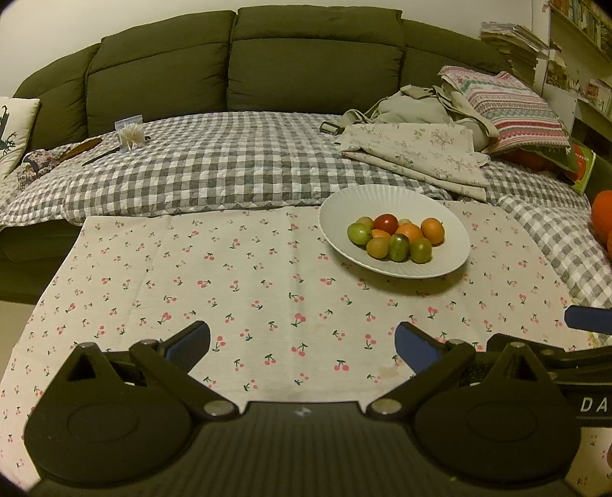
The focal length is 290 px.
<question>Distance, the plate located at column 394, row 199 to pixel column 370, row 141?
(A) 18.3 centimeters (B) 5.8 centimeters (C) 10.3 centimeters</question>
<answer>A</answer>
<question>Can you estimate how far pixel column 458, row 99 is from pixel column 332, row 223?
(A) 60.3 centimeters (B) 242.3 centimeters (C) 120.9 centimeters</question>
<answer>A</answer>
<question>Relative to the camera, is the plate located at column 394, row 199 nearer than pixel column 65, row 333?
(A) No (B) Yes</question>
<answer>A</answer>
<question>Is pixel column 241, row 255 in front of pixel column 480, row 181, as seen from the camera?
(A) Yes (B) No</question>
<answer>A</answer>
